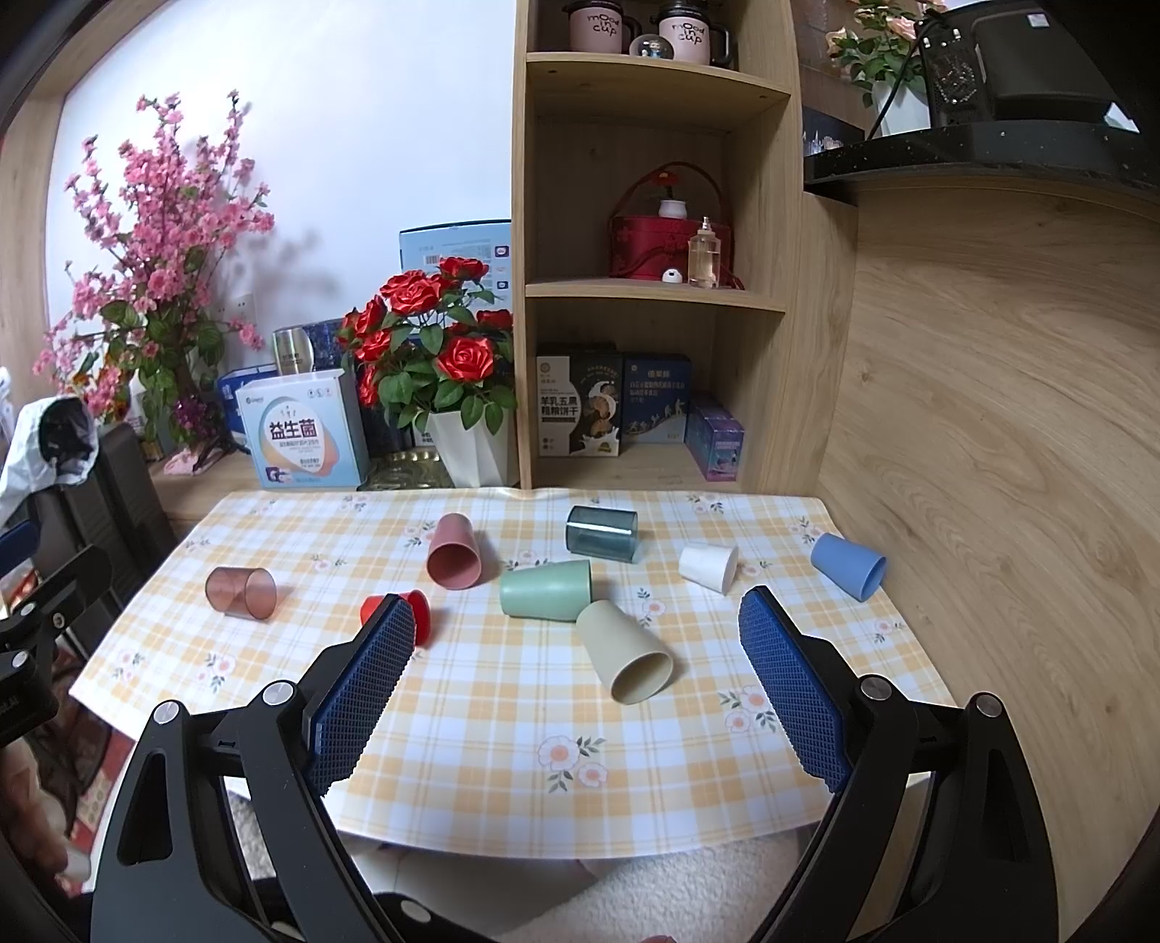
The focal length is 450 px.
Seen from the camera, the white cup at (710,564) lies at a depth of 54.1 cm.
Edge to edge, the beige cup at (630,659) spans 6.3 cm.
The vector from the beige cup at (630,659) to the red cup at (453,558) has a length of 30.5 cm.
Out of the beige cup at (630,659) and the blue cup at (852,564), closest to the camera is the beige cup.
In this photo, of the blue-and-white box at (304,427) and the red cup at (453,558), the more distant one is the blue-and-white box.
